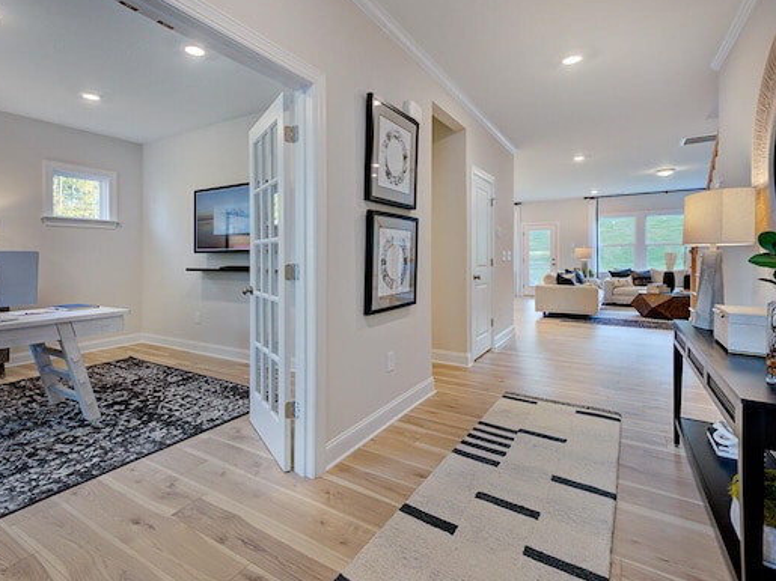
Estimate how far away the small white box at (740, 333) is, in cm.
145.3
